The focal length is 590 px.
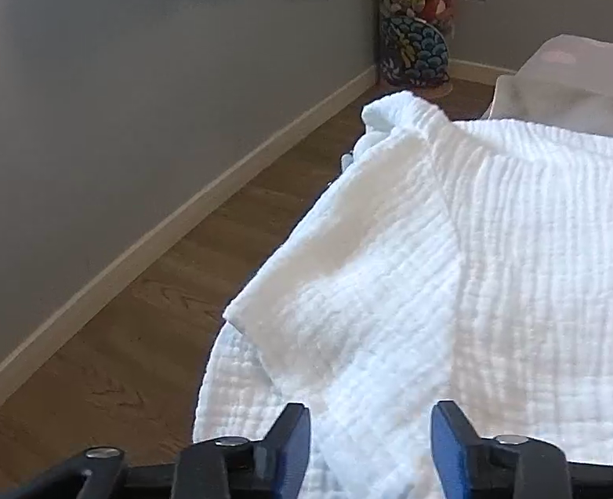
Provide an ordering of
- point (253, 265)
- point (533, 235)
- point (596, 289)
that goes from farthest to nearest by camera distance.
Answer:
point (253, 265) → point (533, 235) → point (596, 289)

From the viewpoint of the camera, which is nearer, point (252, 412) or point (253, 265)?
point (252, 412)

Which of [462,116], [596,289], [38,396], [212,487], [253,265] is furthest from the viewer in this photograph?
[462,116]

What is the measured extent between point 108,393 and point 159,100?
610 millimetres

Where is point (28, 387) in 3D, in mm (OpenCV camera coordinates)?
(-557, 264, 1046)

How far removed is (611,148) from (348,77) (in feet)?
5.311

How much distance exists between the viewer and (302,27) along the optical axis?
1577 millimetres

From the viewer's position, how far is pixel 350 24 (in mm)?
1794

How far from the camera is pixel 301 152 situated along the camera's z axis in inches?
64.53

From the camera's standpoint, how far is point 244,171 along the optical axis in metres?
1.516

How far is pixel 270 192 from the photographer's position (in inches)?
58.80

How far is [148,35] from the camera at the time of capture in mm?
1121

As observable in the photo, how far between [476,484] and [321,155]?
1559 mm

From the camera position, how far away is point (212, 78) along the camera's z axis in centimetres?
132.9

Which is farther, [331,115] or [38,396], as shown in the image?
[331,115]

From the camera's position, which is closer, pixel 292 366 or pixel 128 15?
pixel 292 366

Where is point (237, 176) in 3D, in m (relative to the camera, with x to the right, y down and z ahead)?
(-0.178, -0.189, 1.496)

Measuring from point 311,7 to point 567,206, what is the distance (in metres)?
1.483

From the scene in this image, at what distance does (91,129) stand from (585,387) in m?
1.063

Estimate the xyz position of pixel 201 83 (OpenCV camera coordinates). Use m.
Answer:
(-0.247, -0.383, 1.308)

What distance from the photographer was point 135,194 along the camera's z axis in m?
1.224

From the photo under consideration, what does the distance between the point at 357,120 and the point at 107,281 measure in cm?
95.1

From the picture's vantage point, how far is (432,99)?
1.886 metres
